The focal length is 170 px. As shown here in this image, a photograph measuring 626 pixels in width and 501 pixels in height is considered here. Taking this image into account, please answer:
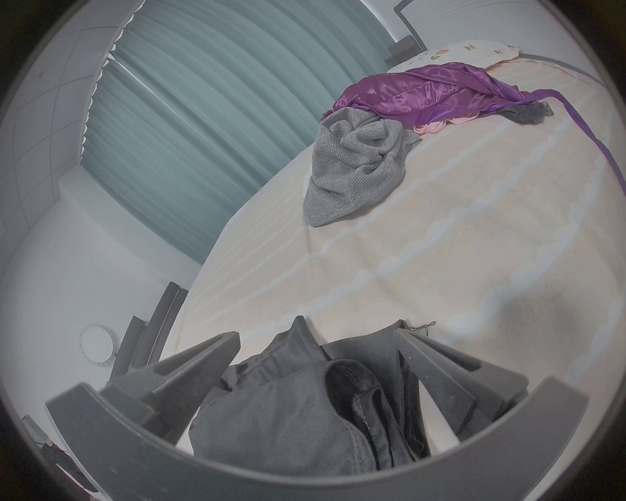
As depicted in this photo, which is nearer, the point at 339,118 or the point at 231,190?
the point at 339,118

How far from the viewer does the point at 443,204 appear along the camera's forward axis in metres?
0.142

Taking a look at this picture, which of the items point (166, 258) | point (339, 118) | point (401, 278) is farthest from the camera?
point (166, 258)

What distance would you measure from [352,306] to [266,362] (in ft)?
0.379

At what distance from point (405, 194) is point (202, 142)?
5.659 ft

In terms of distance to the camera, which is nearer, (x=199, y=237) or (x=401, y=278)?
(x=401, y=278)

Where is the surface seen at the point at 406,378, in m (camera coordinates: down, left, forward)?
(0.081, -0.060, 0.084)

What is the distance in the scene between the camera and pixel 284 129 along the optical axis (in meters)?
1.179

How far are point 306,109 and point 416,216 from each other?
140.2cm

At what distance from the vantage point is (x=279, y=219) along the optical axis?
441 mm

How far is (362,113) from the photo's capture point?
0.214 metres

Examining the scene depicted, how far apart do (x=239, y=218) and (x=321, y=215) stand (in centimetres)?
93.7

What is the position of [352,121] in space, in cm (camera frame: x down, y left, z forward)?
(-19.8, -6.1, 21.6)

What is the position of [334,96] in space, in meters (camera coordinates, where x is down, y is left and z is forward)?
(-1.173, -0.163, 0.999)

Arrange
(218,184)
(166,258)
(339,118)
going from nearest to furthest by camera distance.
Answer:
1. (339,118)
2. (218,184)
3. (166,258)

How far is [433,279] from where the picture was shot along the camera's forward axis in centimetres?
11.5

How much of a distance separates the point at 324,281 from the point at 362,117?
0.249m

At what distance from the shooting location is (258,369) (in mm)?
166

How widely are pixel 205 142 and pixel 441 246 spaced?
1.780 meters

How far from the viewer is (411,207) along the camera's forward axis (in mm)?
170

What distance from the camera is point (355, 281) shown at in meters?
0.166

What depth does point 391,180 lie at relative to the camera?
19.5 centimetres

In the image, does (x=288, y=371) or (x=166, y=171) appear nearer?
(x=288, y=371)
